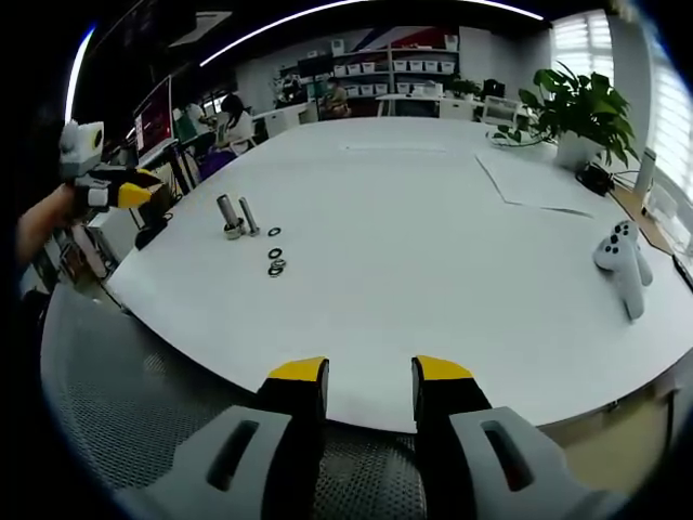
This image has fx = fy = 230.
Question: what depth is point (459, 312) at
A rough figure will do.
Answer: approx. 7 inches

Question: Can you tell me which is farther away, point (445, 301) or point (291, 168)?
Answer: point (291, 168)

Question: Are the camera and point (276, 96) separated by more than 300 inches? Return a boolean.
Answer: false

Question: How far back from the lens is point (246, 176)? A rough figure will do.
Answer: approx. 21 inches

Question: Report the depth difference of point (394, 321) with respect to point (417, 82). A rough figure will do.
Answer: approx. -139 inches

